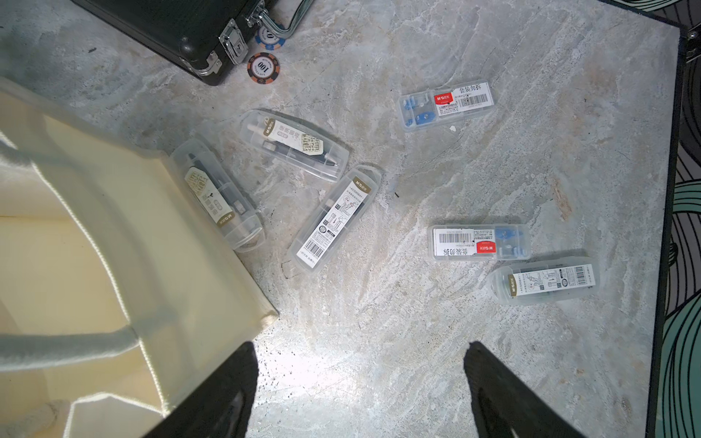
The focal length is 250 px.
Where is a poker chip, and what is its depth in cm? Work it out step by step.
Location: (264, 66)
Opposite edges: (247, 68), (279, 68)
Size in pixels = 279 - 247 = 32 px
True size: about 4.1 cm
Distance from the camera = focal length * true size / size in pixels = 250 * 4.1 / 32 = 32.0 cm
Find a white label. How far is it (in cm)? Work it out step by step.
Location: (200, 184)
Opposite edges: (189, 169), (227, 221)
Size in pixels = sqrt((227 - 189)^2 + (221 - 169)^2) = 64 px
True size: about 7.3 cm
Distance from the camera = focal length * true size / size in pixels = 250 * 7.3 / 64 = 28.5 cm
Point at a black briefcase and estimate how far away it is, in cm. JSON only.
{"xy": [198, 32], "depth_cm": 25.5}
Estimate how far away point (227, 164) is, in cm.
30.5
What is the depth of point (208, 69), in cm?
28.0
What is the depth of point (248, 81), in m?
0.321
